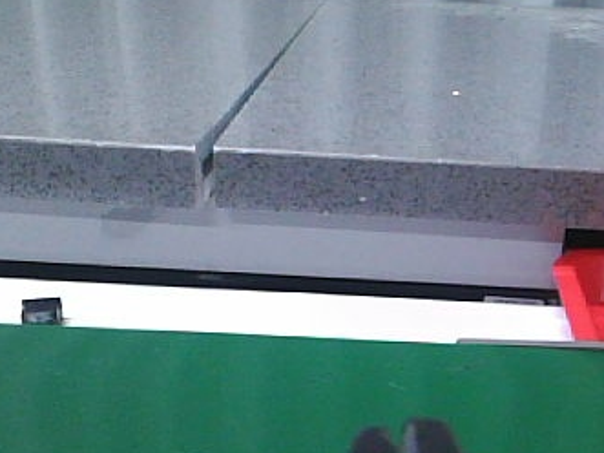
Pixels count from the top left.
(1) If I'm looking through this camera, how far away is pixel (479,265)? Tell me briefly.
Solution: That's 55.6 cm.
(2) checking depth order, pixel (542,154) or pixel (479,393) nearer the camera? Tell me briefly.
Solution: It's pixel (479,393).
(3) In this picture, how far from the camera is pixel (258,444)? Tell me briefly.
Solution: Around 31.4 cm.
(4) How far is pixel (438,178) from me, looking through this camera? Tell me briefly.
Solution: Somewhere near 52.2 cm.
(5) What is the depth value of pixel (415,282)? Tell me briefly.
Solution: Depth: 56.9 cm.
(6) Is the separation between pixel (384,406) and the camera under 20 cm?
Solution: No
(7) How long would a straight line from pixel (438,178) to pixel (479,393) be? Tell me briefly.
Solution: ~20.5 cm
